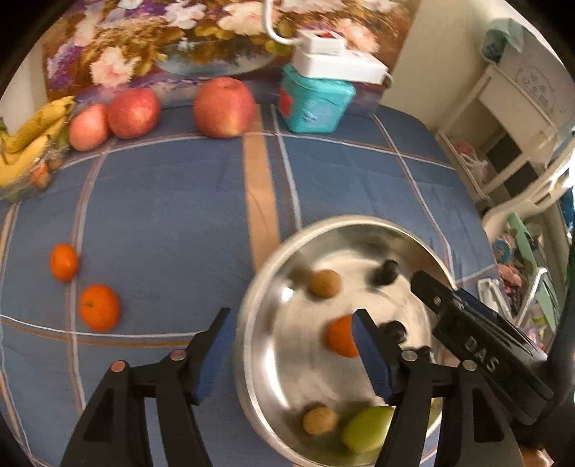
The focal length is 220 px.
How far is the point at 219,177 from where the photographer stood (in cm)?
20.6

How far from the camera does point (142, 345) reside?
0.140m

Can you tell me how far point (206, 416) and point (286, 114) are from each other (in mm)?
341

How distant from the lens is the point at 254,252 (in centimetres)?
18.7

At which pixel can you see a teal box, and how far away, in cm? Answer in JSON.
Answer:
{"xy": [316, 104], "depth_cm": 22.3}

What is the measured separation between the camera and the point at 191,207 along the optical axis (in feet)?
0.619

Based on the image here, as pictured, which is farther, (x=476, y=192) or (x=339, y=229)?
(x=476, y=192)

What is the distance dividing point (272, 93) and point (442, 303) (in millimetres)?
339

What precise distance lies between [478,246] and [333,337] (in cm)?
31.8

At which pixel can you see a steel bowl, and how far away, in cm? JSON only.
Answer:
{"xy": [251, 323], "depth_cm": 14.1}

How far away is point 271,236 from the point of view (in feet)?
0.638

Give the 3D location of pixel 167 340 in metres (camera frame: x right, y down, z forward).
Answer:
(-0.099, 0.071, 0.147)

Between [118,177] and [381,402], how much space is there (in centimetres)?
36.5

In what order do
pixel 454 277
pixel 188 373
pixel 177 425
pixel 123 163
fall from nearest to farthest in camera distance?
pixel 177 425
pixel 188 373
pixel 123 163
pixel 454 277

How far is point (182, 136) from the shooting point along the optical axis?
22.2 cm

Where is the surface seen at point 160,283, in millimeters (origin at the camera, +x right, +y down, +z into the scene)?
(-110, 26, 161)

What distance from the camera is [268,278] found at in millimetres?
153

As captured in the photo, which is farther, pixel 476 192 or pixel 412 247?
pixel 476 192

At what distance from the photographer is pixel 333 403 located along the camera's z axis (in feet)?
0.513
